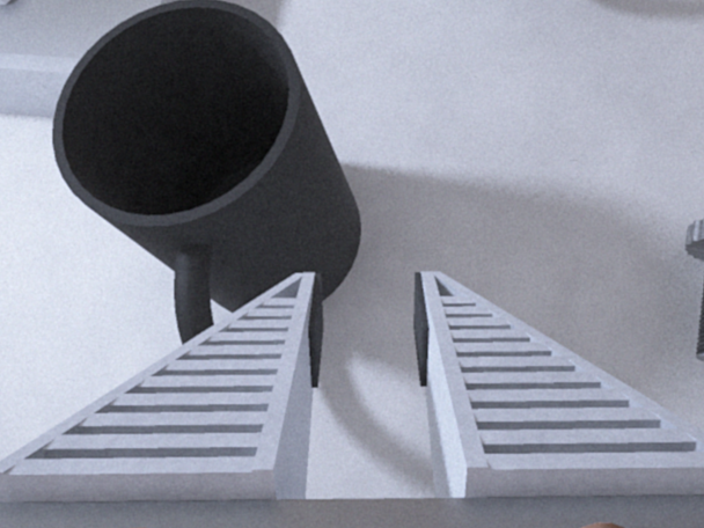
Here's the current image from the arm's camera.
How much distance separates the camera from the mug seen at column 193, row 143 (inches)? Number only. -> 10.2
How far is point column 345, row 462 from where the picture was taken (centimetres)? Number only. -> 24.5
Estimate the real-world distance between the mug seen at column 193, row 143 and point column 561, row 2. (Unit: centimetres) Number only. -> 16.7
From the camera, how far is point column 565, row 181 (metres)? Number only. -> 0.265
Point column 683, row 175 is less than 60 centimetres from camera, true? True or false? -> true
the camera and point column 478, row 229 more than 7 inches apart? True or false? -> true
